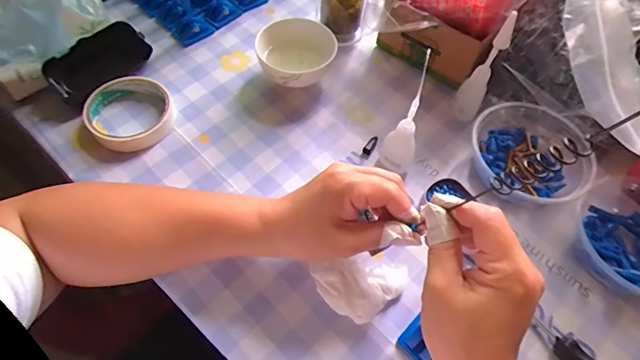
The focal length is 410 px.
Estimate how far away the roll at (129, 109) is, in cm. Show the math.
Opposite edges: (82, 113), (176, 113)
Physical size ≈ 10.0 cm
Size in the image = 176 - 82 = 94 px
Distance = focal length · physical size / size in the image = 410 · 10.0 / 94 = 43.6 cm
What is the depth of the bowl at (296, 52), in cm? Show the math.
Opposite edges: (254, 47), (338, 47)
Physical size ≈ 9.5 cm
Size in the image = 338 - 254 = 84 px
Distance = focal length · physical size / size in the image = 410 · 9.5 / 84 = 46.4 cm
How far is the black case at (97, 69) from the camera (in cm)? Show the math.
Opposite edges: (55, 88), (142, 33)
Physical size ≈ 11.3 cm
Size in the image = √((142 - 55)² + (88 - 33)²) = 103 px
Distance = focal length · physical size / size in the image = 410 · 11.3 / 103 = 45.0 cm
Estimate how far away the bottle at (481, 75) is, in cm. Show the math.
Opposite edges: (512, 11), (458, 119)
Physical size ≈ 12.5 cm
Size in the image = √((512 - 458)² + (119 - 11)²) = 121 px
Distance = focal length · physical size / size in the image = 410 · 12.5 / 121 = 42.4 cm
